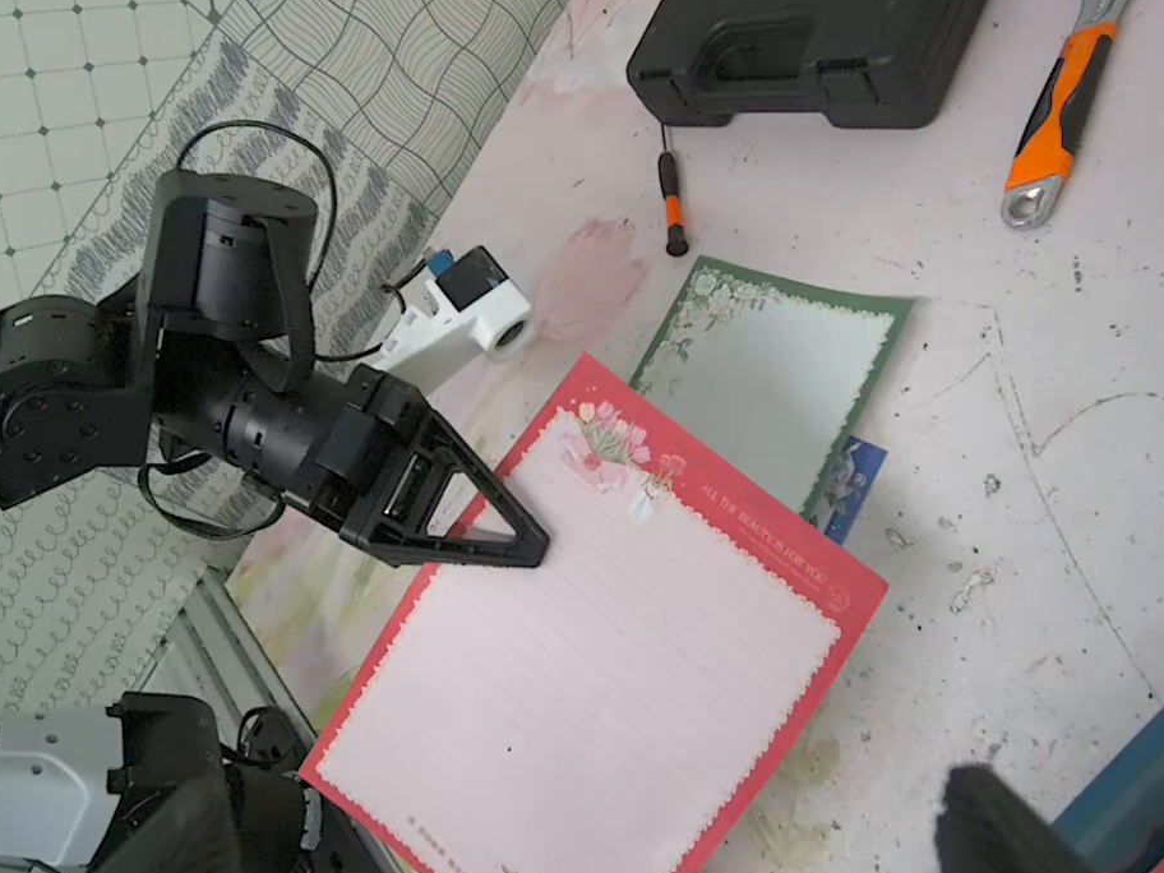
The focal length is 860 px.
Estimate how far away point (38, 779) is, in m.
0.45
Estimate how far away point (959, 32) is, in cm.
51.4
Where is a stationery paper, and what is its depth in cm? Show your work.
Pixel: (580, 705)
Edges: (425, 569), (743, 812)
Span in pixels = sqrt((743 - 425)^2 + (812 - 569)^2) = 400 px
Actual span ≈ 16.8 cm
Distance from the camera = focal length * actual span / span in pixels = 860 * 16.8 / 400 = 36.1 cm
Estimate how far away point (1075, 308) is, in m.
0.42
